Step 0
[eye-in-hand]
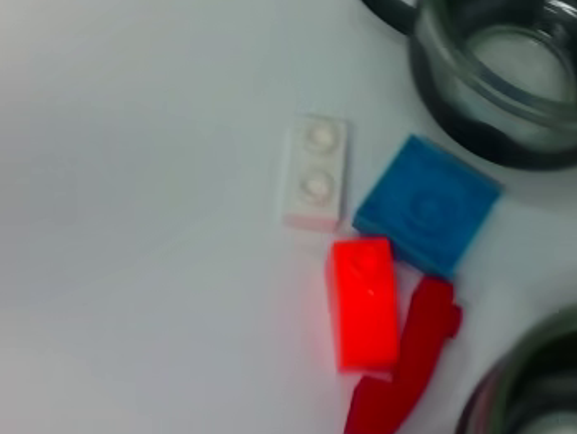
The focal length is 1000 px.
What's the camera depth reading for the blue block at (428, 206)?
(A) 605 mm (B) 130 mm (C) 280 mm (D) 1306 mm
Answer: (C)
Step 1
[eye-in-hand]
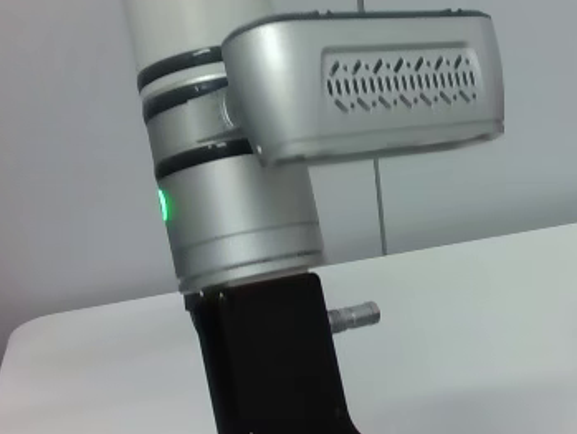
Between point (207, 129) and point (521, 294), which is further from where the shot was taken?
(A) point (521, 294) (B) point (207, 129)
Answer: (A)
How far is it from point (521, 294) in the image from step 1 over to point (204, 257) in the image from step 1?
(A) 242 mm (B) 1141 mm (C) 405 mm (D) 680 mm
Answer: (C)
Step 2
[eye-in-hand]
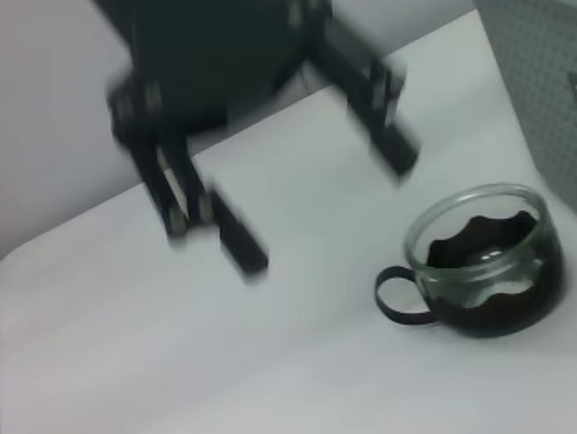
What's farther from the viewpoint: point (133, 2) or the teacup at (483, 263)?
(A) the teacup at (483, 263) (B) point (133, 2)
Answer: (A)
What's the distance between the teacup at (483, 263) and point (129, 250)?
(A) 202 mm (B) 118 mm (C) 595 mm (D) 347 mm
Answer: (D)
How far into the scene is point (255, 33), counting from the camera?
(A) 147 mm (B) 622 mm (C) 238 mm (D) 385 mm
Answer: (D)
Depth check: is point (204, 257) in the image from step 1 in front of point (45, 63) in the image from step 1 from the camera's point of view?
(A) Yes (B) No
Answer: (A)
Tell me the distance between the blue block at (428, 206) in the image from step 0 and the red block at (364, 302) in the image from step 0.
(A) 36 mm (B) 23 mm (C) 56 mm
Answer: (A)
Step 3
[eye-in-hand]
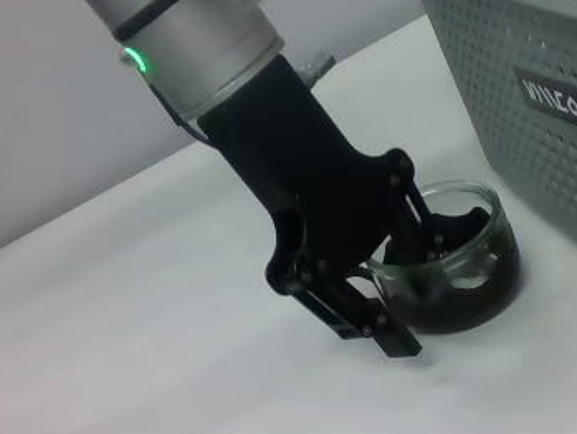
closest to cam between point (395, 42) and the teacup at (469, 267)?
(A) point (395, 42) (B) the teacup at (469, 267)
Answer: (B)
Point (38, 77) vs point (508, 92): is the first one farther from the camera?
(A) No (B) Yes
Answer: (B)
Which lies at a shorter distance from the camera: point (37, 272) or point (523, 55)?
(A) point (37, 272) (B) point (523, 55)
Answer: (B)
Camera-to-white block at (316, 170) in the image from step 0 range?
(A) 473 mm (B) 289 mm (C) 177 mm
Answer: (B)
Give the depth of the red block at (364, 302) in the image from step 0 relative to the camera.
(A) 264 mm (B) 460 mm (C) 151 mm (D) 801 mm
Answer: (A)
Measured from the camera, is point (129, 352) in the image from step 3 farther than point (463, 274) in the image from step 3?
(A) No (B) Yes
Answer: (B)
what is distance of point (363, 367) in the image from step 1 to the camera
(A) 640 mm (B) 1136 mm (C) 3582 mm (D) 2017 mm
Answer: (A)
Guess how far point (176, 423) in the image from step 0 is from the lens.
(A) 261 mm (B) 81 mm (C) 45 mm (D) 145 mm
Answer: (A)
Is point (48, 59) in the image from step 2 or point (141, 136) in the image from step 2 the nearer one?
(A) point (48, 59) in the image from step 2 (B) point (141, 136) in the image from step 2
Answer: (B)
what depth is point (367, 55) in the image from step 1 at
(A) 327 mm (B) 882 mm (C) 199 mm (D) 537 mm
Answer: (A)
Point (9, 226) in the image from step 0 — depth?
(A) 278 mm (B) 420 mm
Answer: (A)
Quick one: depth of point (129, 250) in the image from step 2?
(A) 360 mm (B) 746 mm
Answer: (B)
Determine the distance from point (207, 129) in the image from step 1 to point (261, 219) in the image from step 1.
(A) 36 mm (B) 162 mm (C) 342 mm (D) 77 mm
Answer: (A)
